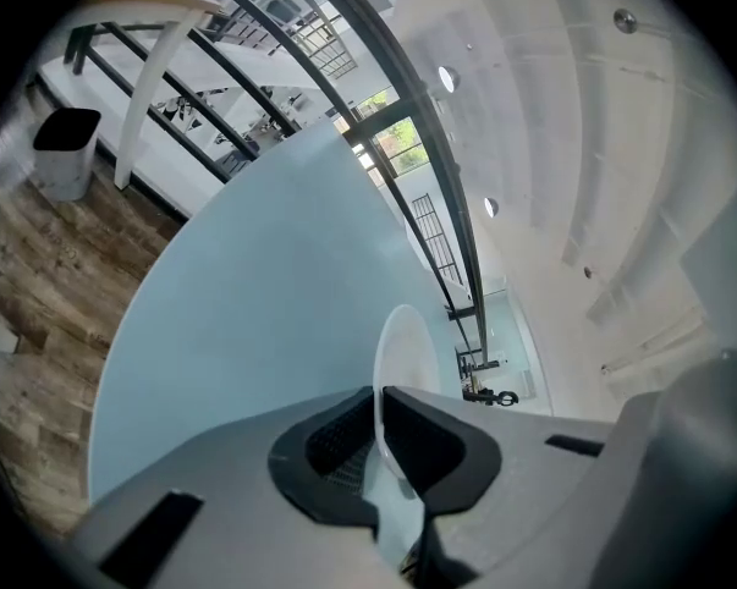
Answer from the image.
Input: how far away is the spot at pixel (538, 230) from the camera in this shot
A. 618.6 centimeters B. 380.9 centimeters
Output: B
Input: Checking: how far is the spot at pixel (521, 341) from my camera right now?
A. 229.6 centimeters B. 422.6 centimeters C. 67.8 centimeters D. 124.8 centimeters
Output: B
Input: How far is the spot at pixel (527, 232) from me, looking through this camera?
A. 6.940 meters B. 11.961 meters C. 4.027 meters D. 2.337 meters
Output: C
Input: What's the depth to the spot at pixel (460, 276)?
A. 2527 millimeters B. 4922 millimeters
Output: B
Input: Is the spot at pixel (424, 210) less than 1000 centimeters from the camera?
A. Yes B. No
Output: A
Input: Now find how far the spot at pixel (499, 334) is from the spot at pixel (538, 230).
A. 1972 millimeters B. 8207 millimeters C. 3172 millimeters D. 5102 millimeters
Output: C
